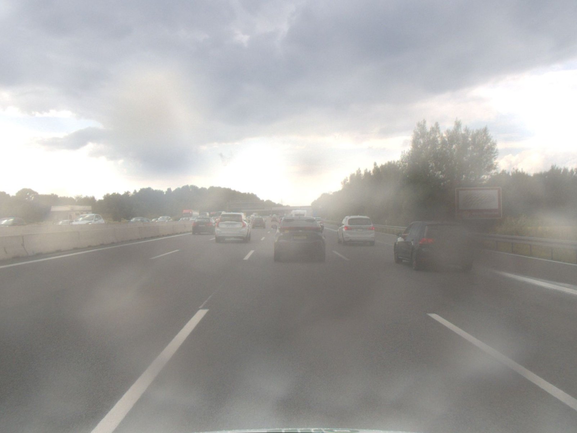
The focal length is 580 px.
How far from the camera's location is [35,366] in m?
5.82

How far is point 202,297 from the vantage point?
10757 mm

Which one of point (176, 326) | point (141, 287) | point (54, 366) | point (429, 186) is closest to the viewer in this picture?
point (54, 366)

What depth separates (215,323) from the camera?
824 cm

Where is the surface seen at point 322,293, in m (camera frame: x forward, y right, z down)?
(11.54, 0.67, 1.45)

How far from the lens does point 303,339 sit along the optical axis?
7216mm

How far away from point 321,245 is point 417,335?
1129cm

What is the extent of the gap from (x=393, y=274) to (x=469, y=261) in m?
2.41

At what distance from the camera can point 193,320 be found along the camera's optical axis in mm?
8469

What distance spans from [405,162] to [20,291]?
45.3 meters

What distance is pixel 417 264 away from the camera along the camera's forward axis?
53.1 feet

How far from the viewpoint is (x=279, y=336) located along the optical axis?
7449mm

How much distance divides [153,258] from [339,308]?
12559mm

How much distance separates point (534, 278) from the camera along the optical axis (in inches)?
577

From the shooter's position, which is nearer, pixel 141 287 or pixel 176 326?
pixel 176 326

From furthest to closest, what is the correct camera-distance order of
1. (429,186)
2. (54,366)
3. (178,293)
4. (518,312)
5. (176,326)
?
1. (429,186)
2. (178,293)
3. (518,312)
4. (176,326)
5. (54,366)

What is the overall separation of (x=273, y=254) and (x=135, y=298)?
8.40m

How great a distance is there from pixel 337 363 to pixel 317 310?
3.29 metres

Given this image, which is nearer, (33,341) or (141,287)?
(33,341)

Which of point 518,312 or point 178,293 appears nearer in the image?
point 518,312

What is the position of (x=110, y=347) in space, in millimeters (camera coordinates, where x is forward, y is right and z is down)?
(6670, -2047, 1435)

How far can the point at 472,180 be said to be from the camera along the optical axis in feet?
174

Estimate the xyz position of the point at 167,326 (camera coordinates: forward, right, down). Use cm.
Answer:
(802, -167, 144)
